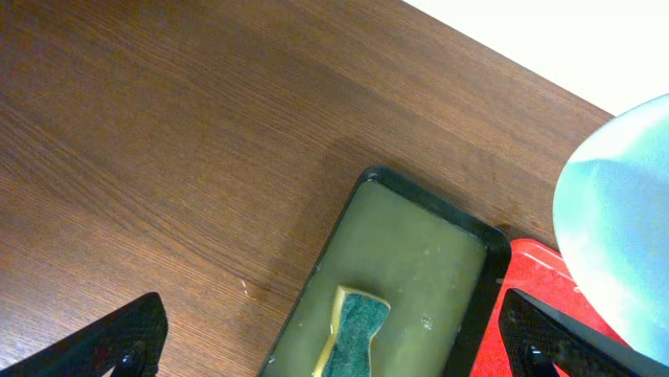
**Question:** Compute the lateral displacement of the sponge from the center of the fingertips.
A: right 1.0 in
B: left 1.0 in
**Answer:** A: right 1.0 in

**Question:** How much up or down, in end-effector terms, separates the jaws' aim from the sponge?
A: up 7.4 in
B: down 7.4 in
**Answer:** B: down 7.4 in

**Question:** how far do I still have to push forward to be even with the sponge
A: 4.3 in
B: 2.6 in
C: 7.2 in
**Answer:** C: 7.2 in

